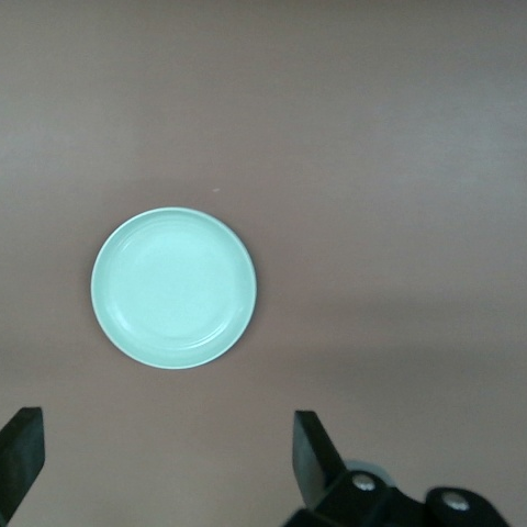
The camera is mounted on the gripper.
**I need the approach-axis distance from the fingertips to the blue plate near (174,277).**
36.9cm

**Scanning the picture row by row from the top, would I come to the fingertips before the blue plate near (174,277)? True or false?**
false

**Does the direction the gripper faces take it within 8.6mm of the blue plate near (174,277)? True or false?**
false

